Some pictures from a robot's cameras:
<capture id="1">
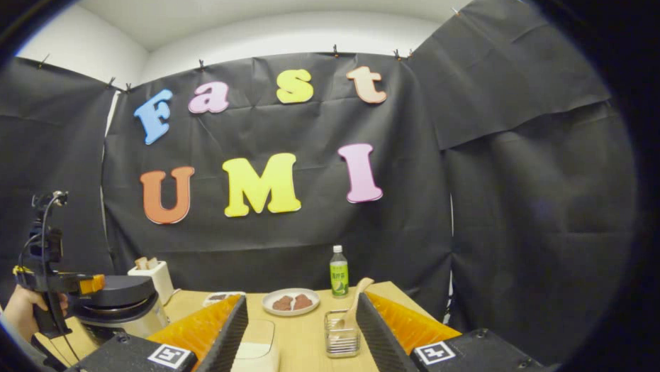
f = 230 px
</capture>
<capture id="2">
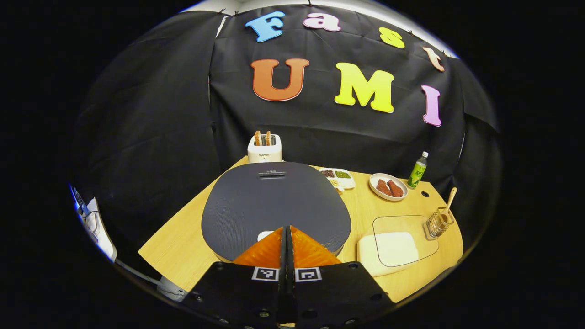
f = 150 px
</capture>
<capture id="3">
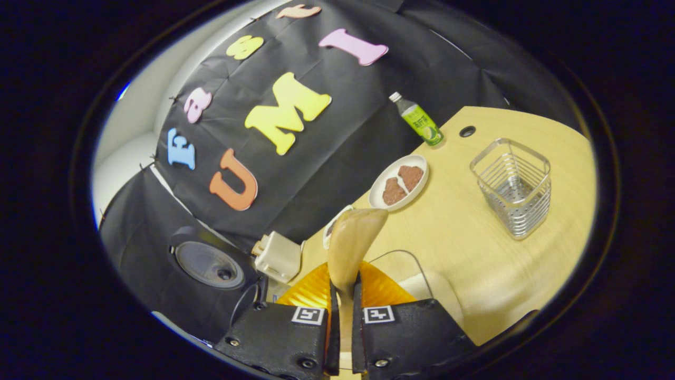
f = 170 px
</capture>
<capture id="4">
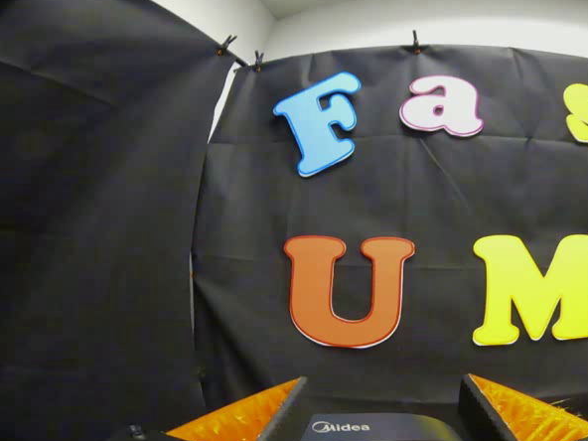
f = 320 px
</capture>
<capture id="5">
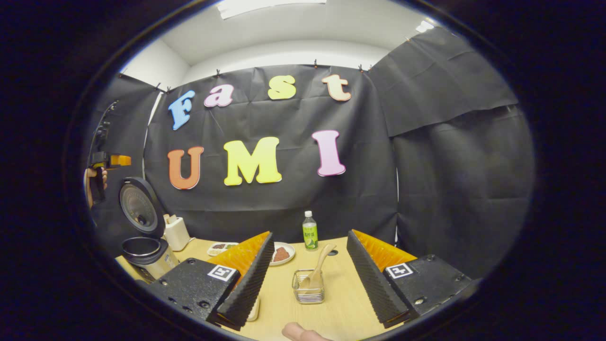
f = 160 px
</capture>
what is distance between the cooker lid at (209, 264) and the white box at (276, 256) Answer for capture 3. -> About 11.5 inches
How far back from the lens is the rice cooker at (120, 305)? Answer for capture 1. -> About 9.7 inches
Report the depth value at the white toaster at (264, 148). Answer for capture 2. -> About 20.3 inches
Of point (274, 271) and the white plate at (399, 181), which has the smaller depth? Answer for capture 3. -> The white plate at (399, 181)
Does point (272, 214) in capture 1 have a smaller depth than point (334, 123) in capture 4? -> No
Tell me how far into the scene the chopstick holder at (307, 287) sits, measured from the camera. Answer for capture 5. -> About 11.1 inches
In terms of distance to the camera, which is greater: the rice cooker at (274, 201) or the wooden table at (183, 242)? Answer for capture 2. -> The wooden table
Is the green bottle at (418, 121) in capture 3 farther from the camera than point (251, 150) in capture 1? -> No
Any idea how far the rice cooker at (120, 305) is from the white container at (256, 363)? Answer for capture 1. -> About 12.6 inches
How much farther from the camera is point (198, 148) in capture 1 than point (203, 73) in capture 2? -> 16.7 inches
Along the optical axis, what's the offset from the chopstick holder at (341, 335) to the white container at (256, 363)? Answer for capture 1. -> About -4.0 inches
